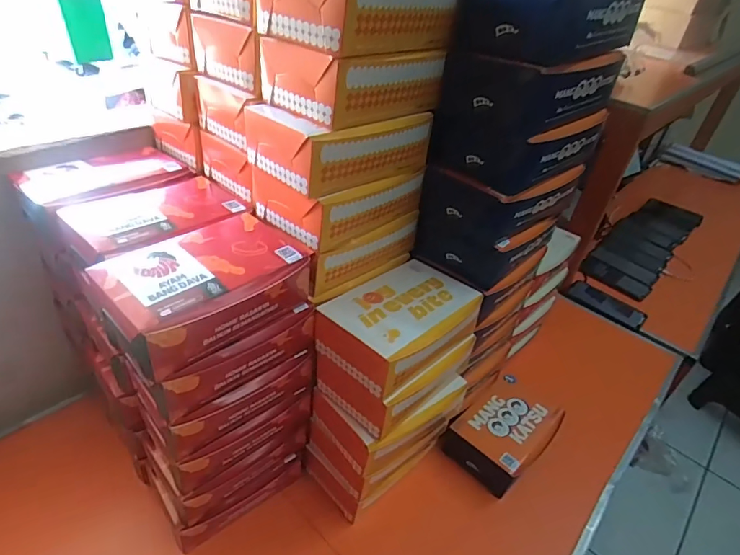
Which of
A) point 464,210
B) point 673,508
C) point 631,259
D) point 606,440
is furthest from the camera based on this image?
point 673,508

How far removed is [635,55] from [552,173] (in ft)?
2.767

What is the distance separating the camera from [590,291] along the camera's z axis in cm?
112.3

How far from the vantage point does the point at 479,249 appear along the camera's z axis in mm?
545

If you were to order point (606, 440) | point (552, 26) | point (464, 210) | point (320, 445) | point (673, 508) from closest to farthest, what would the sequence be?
point (552, 26) → point (464, 210) → point (320, 445) → point (606, 440) → point (673, 508)

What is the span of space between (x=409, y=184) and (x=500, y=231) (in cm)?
12.0

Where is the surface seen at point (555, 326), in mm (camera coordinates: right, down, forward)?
(370, 97, 917)

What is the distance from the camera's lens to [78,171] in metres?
0.564

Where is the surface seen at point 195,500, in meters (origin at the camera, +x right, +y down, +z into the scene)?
(-0.198, 0.253, 0.522)

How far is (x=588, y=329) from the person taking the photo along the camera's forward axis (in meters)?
0.944

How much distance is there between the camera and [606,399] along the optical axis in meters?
0.844

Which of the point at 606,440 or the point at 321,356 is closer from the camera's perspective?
the point at 321,356

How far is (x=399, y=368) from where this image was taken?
0.469 m

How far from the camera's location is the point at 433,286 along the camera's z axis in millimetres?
558

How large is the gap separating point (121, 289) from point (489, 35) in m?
0.414

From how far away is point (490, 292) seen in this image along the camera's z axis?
571 millimetres

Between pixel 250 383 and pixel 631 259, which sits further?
pixel 631 259

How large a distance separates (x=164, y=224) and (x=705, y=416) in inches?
86.28

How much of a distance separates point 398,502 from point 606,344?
54.3 centimetres

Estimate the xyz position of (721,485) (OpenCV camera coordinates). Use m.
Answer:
(1.287, 0.762, 1.686)

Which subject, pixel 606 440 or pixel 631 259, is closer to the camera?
pixel 606 440

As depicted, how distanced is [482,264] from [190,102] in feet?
1.323

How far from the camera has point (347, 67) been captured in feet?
1.281
